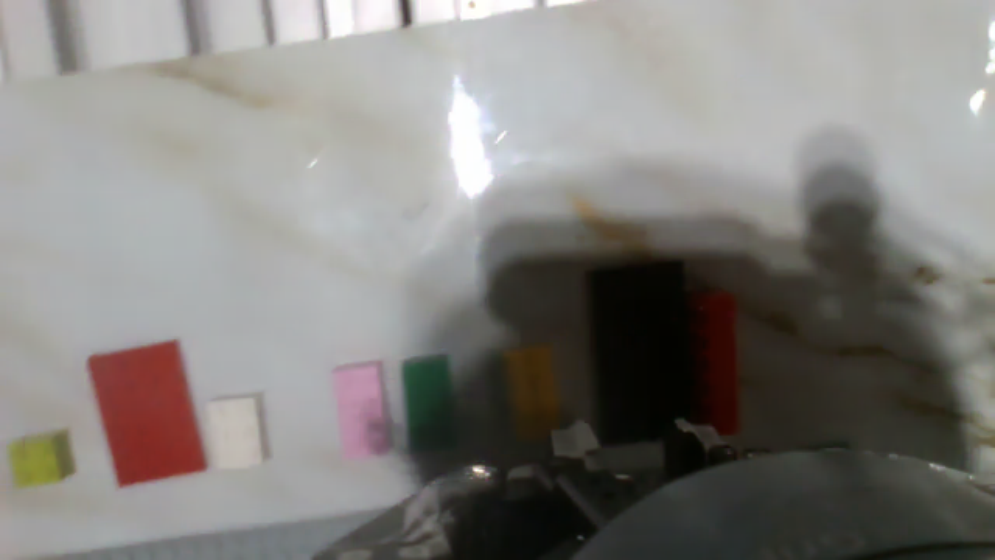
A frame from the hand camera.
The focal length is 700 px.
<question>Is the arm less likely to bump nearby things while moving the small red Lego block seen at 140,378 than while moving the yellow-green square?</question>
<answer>No.</answer>
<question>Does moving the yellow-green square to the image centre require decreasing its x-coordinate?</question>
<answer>No.</answer>
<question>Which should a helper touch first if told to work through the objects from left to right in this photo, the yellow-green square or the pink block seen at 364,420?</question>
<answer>The yellow-green square.</answer>
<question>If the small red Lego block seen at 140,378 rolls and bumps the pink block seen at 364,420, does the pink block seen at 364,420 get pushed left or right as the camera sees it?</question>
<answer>Right.</answer>
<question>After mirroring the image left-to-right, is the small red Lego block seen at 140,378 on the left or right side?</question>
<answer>Right.</answer>
